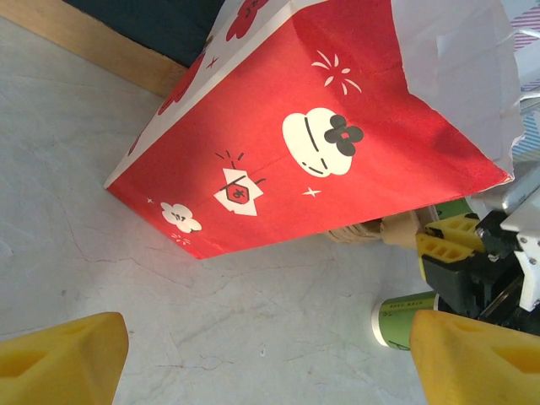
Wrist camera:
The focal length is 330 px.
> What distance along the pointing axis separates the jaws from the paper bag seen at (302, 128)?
8 cm
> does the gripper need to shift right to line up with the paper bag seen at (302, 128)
yes
